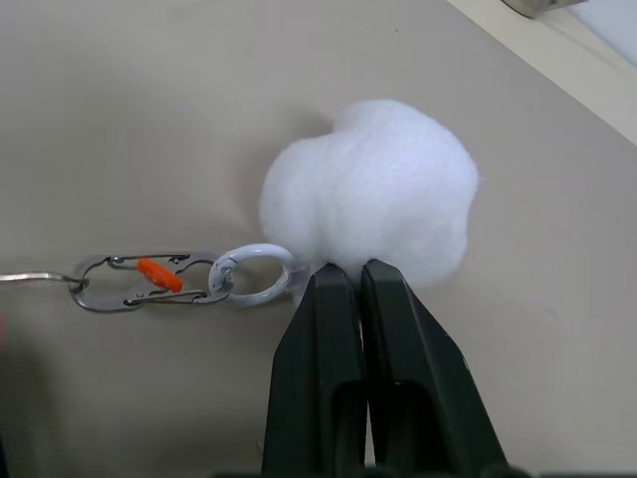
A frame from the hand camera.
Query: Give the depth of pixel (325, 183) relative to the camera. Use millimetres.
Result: 91 mm
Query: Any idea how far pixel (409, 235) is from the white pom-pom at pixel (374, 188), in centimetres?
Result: 1.6 cm
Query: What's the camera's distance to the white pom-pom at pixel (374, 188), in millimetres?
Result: 88 mm
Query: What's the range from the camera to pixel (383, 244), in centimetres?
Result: 9.1 cm
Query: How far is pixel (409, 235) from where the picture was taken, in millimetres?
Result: 96 mm
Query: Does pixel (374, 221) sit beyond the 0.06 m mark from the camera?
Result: Yes
